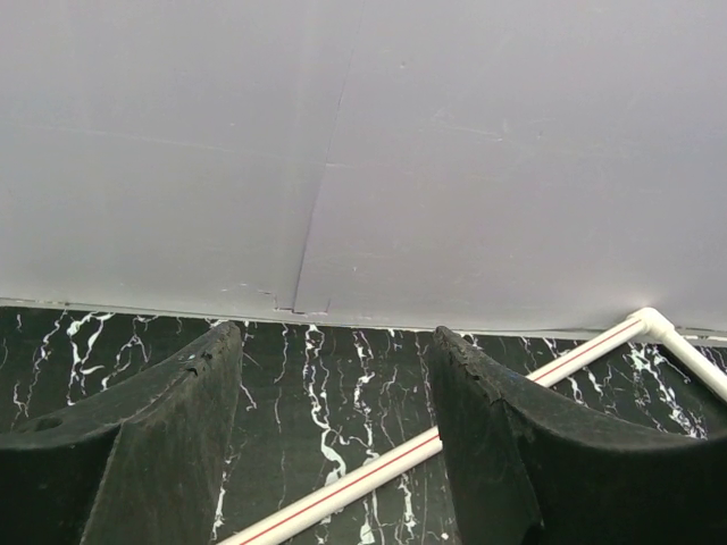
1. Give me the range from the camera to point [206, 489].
approximately 10.9 centimetres
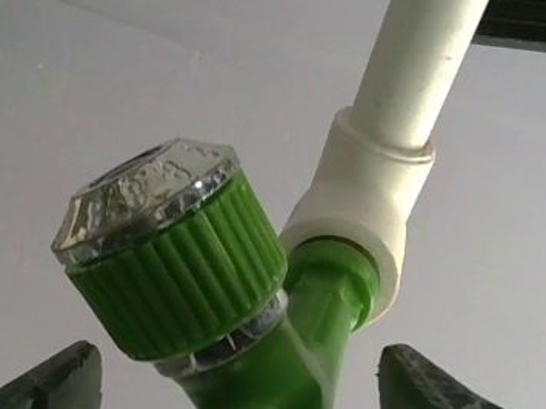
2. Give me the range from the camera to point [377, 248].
approximately 18.5 centimetres
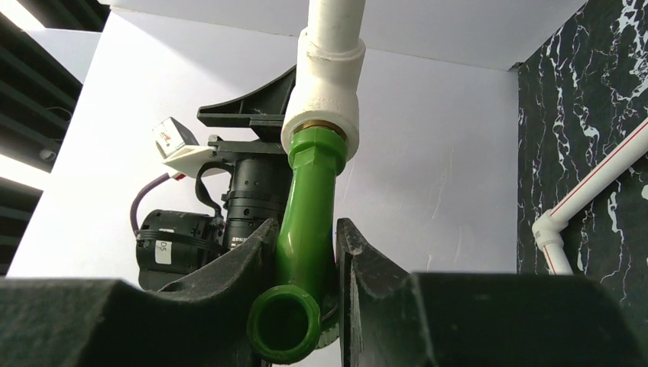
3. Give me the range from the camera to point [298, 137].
approximately 14.9 centimetres
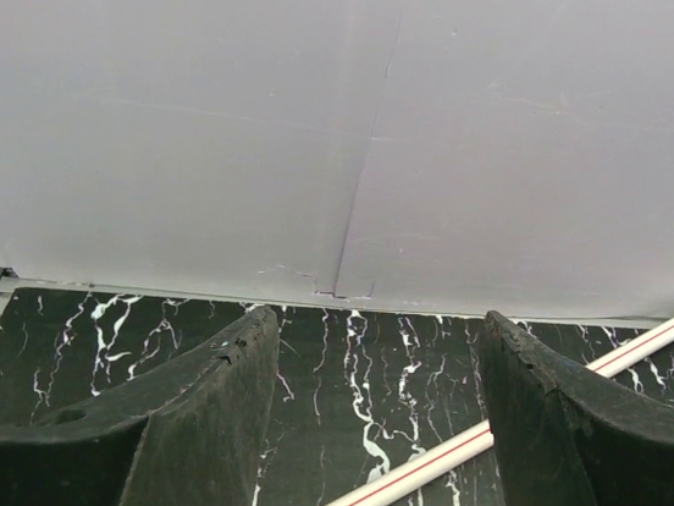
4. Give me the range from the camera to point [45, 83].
approximately 45.3 centimetres
